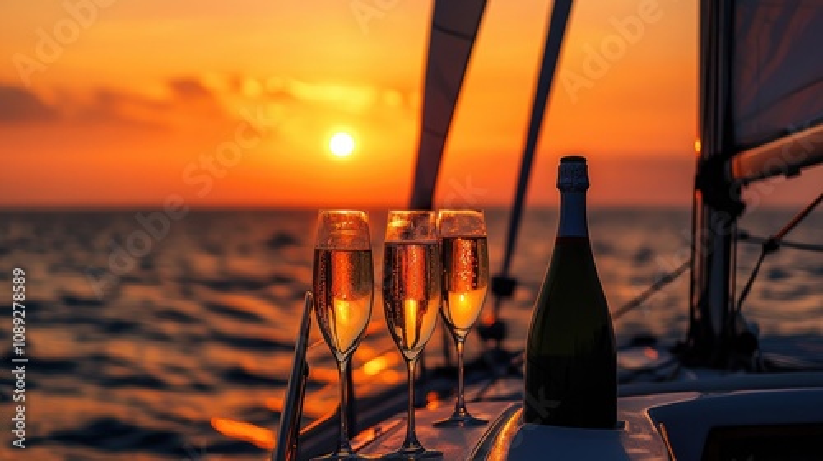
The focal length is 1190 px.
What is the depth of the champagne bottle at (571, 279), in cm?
138.9
